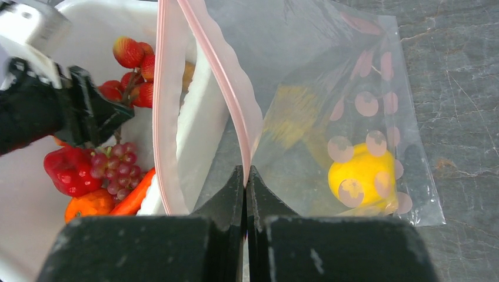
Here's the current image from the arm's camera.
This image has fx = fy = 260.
[request] To set a cup down as far from the carrot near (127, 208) as possible, which side of the image should it go on, left or right?
[reply] right
[request] From the camera's own point of view, is the carrot toward its left or right?
[reply] left
[request] The peach-coloured fruit near (127, 49) should sit in the middle of the final image. Trimming is not allowed, only adding canvas: which side, left or right?
[reply] left
